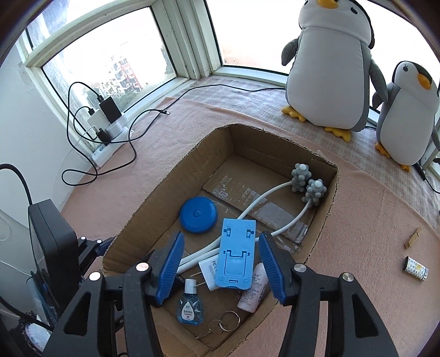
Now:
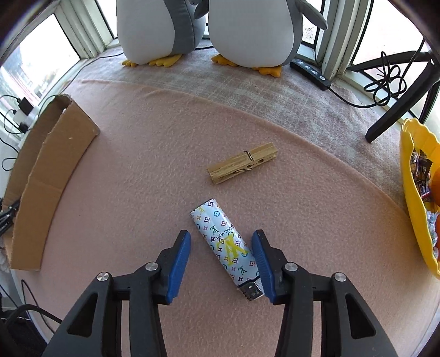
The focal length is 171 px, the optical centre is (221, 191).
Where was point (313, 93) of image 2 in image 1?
[422, 185]
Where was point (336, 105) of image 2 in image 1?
[429, 192]
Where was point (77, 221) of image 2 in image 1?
hidden
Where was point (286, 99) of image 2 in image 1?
[415, 192]
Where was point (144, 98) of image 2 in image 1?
[352, 175]
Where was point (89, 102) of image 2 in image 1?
hidden
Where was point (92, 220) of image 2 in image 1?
hidden
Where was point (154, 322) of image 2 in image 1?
on the gripper
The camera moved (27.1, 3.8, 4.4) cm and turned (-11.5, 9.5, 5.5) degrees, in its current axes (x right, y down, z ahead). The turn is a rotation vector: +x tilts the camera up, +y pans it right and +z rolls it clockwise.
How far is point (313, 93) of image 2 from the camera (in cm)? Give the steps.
Same point in image 1: (422, 185)
Lens distortion: too large to triangulate
Estimated depth ≈ 17.1 cm
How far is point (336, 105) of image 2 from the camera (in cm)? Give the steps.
Same point in image 1: (429, 192)
Lens distortion: too large to triangulate
Estimated depth ≈ 16.4 cm
